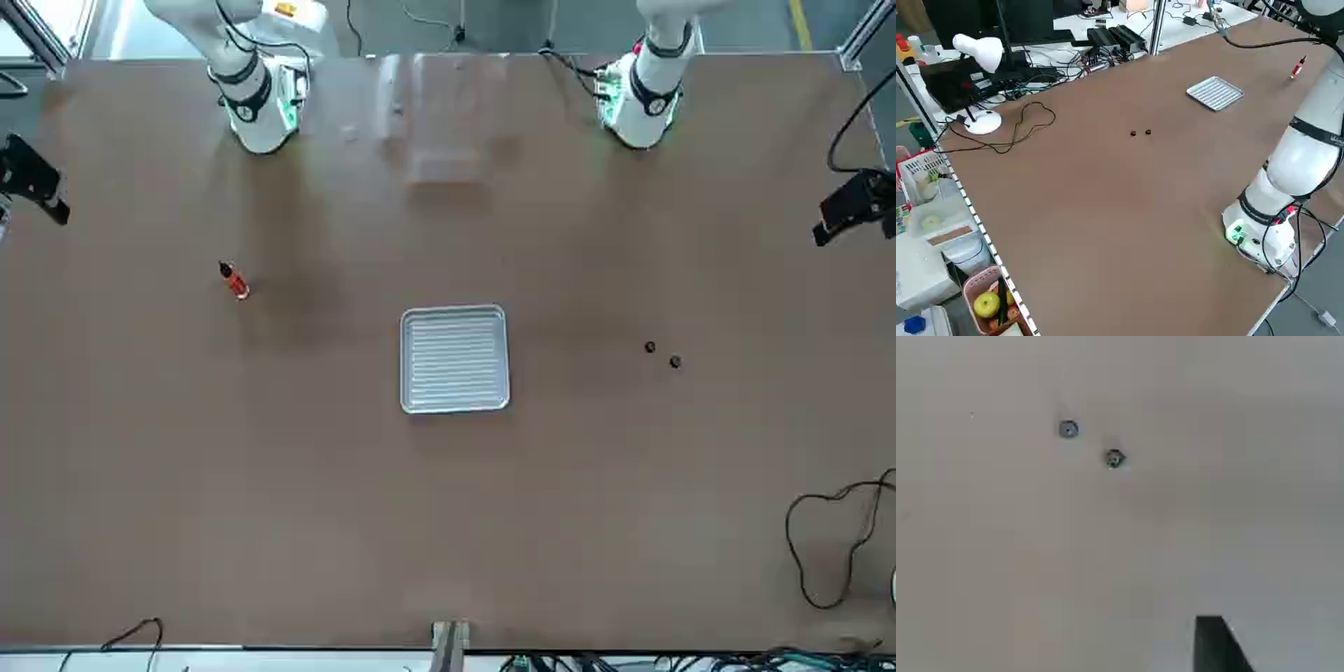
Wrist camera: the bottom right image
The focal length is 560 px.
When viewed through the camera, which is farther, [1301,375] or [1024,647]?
[1024,647]

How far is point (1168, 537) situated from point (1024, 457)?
0.646 feet

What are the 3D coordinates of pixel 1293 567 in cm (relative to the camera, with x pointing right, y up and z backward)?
(20.7, -7.5, -71.0)

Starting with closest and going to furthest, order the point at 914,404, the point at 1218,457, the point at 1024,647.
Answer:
the point at 914,404 < the point at 1218,457 < the point at 1024,647

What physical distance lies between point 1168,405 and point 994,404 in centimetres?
19.9

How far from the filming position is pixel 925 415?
0.620 meters

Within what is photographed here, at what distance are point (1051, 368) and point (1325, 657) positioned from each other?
1.626 ft

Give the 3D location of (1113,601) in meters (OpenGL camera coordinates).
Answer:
(-0.010, -0.118, -0.706)

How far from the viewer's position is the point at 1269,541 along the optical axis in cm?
69.8

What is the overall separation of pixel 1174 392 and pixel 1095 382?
0.091 metres

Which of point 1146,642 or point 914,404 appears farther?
point 1146,642

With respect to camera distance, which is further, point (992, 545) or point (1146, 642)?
point (1146, 642)

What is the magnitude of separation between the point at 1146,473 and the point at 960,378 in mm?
242

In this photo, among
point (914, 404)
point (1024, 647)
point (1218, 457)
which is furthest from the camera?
point (1024, 647)

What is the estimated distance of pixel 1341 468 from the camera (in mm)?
678

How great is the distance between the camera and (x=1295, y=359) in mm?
636

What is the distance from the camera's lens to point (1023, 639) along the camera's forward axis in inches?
28.03

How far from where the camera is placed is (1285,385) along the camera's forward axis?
0.643 metres

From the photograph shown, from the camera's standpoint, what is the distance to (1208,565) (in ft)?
2.298

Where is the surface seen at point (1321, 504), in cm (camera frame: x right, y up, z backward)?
(23.7, 0.1, -68.9)

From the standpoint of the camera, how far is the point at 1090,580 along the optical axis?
69.5cm

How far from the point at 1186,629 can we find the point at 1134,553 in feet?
0.395

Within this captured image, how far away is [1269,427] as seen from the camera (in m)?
0.656
